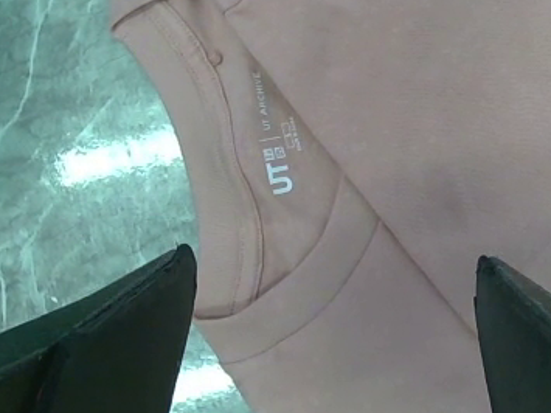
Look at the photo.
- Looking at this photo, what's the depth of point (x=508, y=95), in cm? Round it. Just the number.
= 26
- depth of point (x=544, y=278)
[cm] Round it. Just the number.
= 27
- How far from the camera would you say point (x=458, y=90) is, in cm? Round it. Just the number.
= 27
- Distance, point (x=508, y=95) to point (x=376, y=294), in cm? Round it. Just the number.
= 11
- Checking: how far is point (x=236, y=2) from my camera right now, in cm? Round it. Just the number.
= 27
